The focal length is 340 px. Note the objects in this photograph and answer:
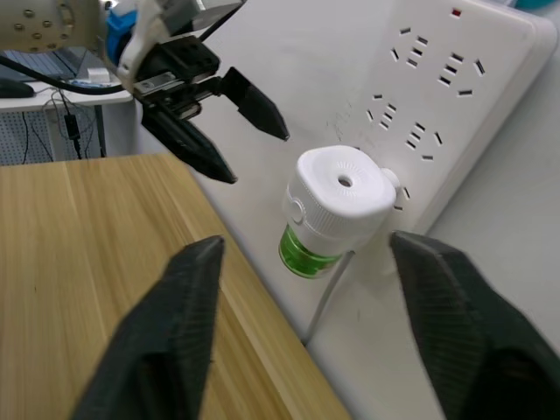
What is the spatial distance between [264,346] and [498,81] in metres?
0.341

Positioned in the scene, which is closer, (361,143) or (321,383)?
(361,143)

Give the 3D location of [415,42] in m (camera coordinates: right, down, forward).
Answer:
(0.077, -0.095, 0.194)

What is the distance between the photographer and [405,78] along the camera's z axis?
20.3 cm

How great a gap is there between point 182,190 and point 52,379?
326 millimetres

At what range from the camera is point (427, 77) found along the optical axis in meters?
0.190

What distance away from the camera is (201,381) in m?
0.078

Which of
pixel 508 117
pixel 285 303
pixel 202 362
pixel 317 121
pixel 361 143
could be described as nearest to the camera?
pixel 202 362

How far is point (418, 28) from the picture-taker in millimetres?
192

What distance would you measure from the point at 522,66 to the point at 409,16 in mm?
73

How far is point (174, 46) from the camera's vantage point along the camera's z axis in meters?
0.236

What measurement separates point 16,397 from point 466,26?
44.0cm

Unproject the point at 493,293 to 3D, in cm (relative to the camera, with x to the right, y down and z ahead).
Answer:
(4.3, 1.7, 6.8)

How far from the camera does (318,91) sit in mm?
311

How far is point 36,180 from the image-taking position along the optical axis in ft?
1.708

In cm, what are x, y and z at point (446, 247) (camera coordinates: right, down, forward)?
(4.0, 0.9, 8.2)

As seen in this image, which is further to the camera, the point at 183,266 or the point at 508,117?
the point at 508,117

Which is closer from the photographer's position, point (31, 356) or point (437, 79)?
point (437, 79)

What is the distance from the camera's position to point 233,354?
1.238 feet

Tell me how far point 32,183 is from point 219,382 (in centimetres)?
41.2

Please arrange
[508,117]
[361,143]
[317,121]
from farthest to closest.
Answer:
[317,121] → [361,143] → [508,117]

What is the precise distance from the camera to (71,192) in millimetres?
517

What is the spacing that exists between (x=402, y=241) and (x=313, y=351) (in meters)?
0.333
